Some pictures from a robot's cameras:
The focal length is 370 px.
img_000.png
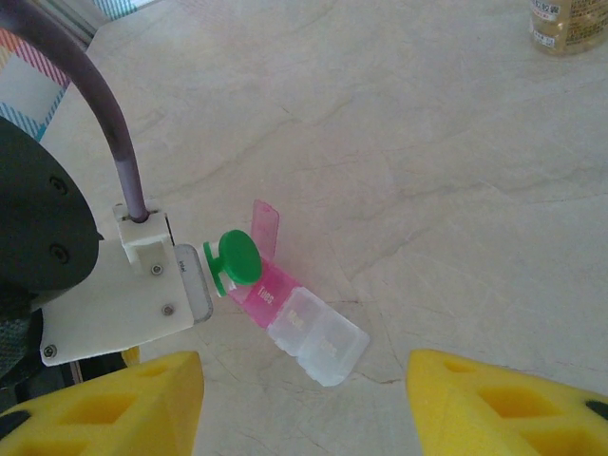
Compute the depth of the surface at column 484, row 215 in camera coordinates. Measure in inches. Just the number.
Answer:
9.1
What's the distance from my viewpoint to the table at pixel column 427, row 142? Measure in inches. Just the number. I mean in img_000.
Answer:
10.6
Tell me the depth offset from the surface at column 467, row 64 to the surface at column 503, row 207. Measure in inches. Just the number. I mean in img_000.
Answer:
-2.0
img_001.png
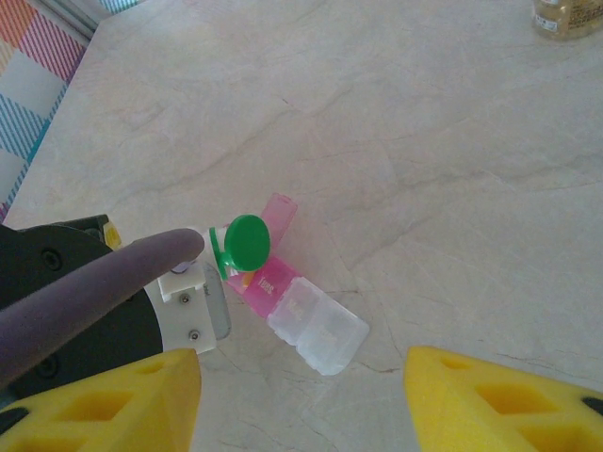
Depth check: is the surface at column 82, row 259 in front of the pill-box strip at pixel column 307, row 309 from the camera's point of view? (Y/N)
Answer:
Y
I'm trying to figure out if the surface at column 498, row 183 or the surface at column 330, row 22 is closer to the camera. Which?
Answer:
surface at column 498, row 183
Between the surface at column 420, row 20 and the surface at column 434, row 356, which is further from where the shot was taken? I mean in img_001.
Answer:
surface at column 420, row 20
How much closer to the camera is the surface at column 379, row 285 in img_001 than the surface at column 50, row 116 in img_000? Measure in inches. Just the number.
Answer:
18.3
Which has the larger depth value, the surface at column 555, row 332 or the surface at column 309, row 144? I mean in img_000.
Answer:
surface at column 309, row 144
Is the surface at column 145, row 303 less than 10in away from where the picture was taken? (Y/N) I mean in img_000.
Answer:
Y
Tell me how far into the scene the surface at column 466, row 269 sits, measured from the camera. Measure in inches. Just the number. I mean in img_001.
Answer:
8.7
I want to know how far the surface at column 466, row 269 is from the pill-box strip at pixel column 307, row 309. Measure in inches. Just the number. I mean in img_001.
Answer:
3.9
